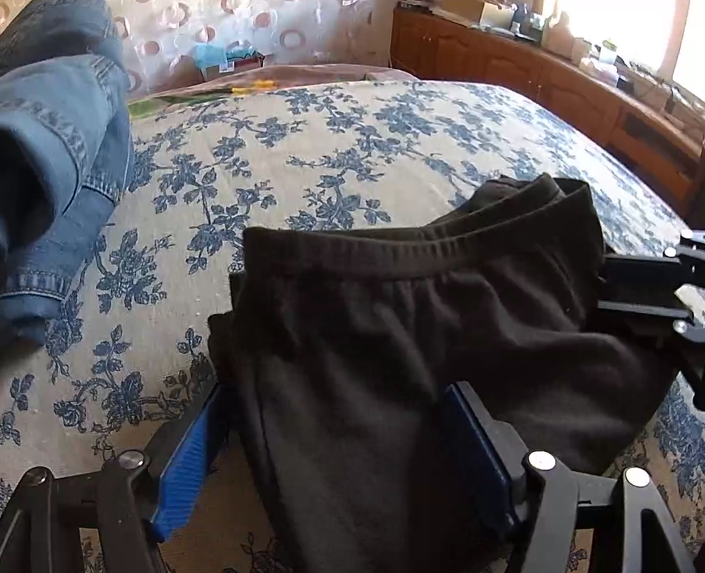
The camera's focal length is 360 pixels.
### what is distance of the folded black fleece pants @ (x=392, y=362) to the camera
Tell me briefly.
The camera is separated from the folded black fleece pants @ (x=392, y=362) by 11.3 cm.

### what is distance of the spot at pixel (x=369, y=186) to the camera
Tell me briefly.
The camera is separated from the spot at pixel (x=369, y=186) by 21.4 cm.

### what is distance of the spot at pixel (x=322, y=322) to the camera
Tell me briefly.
The camera is separated from the spot at pixel (x=322, y=322) by 11.3 cm.

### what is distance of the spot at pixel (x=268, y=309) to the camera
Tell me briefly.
The camera is separated from the spot at pixel (x=268, y=309) by 11.0 cm.

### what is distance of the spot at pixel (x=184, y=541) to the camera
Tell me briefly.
The camera is separated from the spot at pixel (x=184, y=541) by 8.6 cm.

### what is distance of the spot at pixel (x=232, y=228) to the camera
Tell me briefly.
The camera is separated from the spot at pixel (x=232, y=228) by 18.0 cm.

